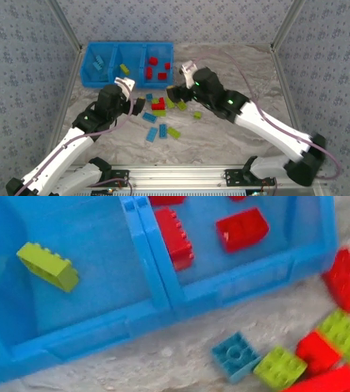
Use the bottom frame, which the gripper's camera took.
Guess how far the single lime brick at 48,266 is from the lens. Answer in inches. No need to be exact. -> It's roughly 15 in from the lens.
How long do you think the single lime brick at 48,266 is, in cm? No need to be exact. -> Roughly 7 cm.
